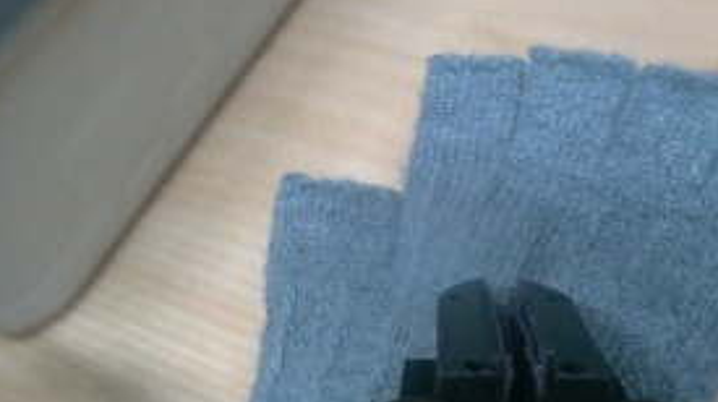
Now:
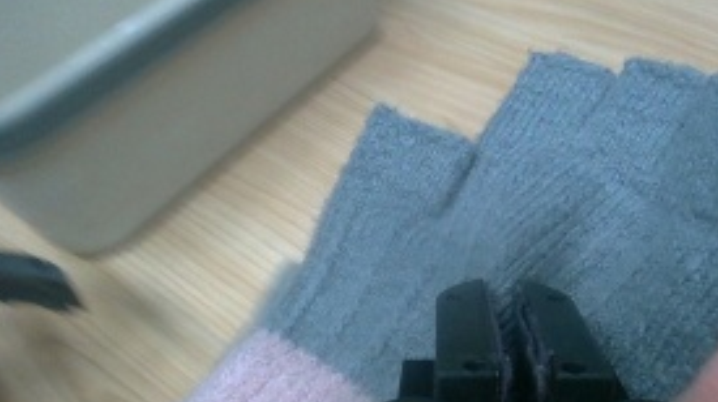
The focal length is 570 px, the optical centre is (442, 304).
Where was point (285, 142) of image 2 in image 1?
[258, 113]
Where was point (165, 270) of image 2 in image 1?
[136, 330]
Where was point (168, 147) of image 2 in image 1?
[94, 151]
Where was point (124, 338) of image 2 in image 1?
out of view
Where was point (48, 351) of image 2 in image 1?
out of view
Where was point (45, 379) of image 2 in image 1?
out of view
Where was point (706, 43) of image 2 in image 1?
out of view
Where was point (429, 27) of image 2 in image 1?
out of view
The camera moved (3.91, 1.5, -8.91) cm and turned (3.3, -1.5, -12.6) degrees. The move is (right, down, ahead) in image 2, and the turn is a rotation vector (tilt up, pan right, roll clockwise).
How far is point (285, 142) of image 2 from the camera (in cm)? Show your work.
In image 1: (258, 113)
Lens distortion: small
With the camera's turn undone = (258, 113) rotated by (-3.3, 1.5, 12.6) degrees = (319, 117)
Shift in x = 319 − 285 = 34 px
Pixels from centre = 319 − 442 = -123 px
Depth = (focal length × move right − pixels from centre × move ahead) / shift = (570 × 3.91 − (-123) × (-8.91)) / 34 = (2228.7 − 1095.93) / 34 = 1132.77 / 34 = 33.3 cm
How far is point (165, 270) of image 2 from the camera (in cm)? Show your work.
In image 1: (136, 330)
Lens distortion: small
With the camera's turn undone = (136, 330) rotated by (-3.3, 1.5, 12.6) degrees = (153, 297)
Shift in y = 297 − 270 = 27 px
Pixels from centre = 297 − 304 = -7 px
Depth = (focal length × move down − pixels from centre × move ahead) / shift = (570 × 1.5 − (-7) × (-8.91)) / 27 = (855 − 62.37) / 27 = 792.63 / 27 = 29.4 cm
